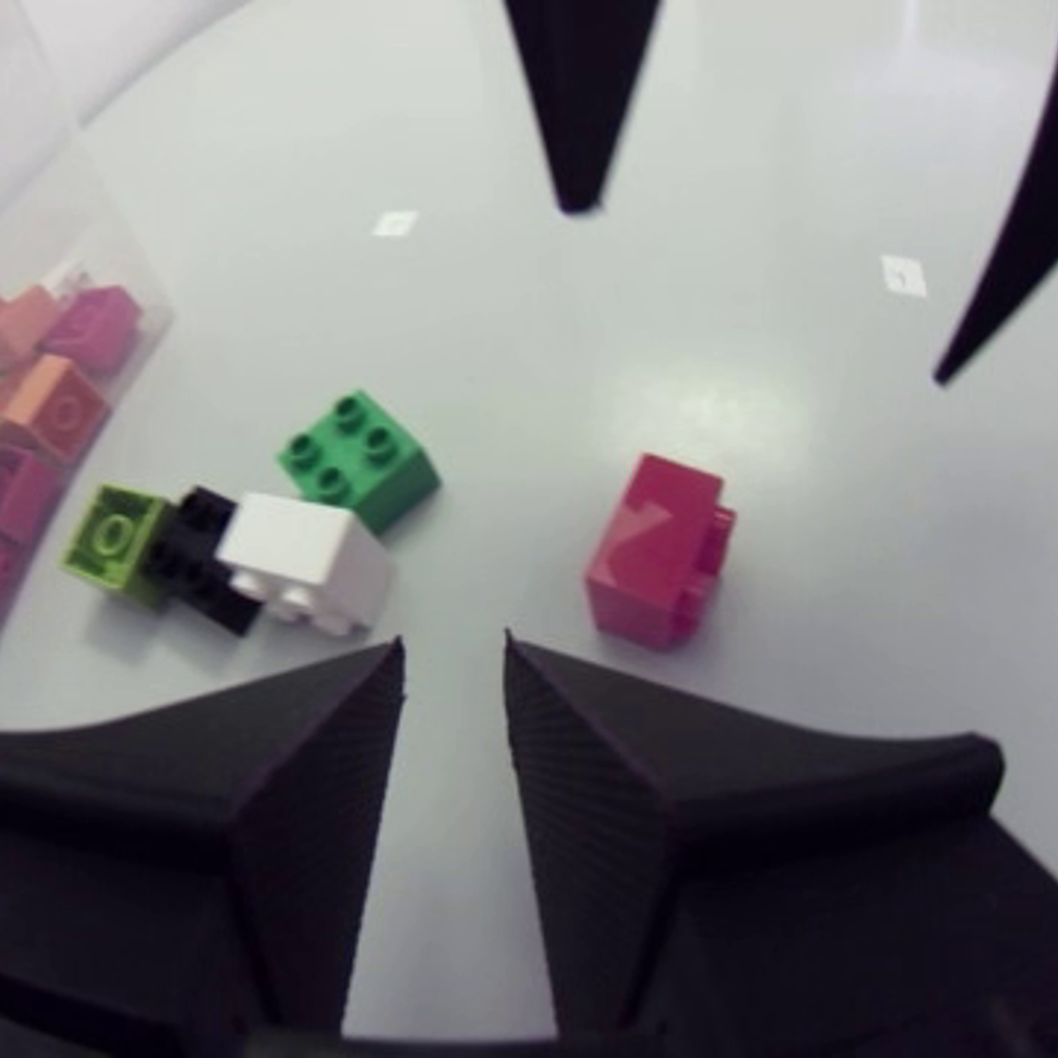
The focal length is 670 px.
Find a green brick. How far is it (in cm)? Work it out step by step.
Location: (357, 459)
Edges: (318, 421), (401, 517)
Size in pixels = sqrt((401 - 318)^2 + (517 - 421)^2) = 127 px
Physical size: about 3.6 cm
Depth = focal length * physical size / size in pixels = 670 * 3.6 / 127 = 19.0 cm
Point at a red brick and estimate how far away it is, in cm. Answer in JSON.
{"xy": [659, 553], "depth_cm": 12.6}
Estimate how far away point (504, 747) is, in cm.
14.4
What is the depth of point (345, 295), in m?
0.24
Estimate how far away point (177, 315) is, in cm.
27.1
